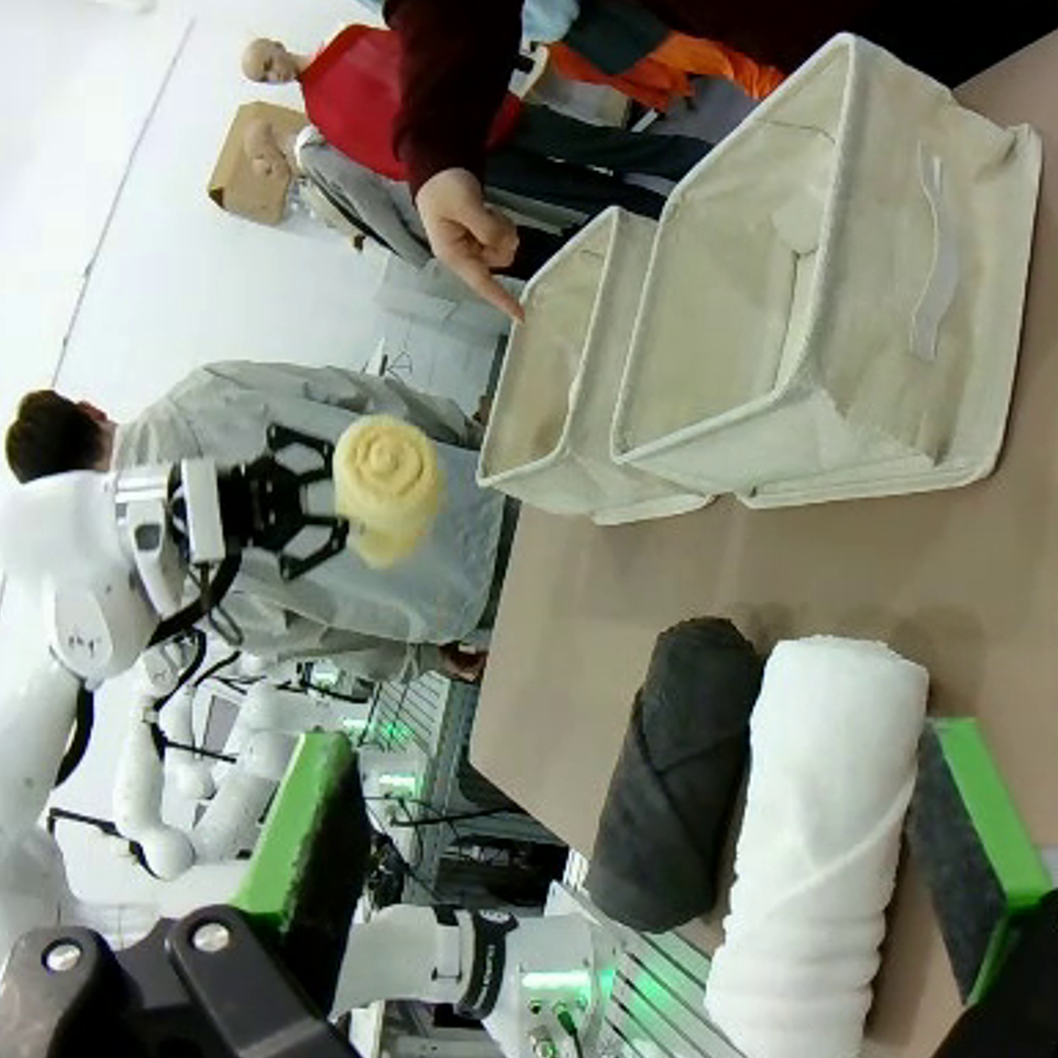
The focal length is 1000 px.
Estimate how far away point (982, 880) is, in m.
0.107
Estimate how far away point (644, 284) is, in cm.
73.3
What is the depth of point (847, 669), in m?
0.476
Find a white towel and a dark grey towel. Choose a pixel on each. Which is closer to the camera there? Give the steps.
White towel: at (836, 724), depth ≈ 46.6 cm
Dark grey towel: at (685, 757), depth ≈ 61.6 cm
Comparison: 46.6 < 61.6
Answer: white towel
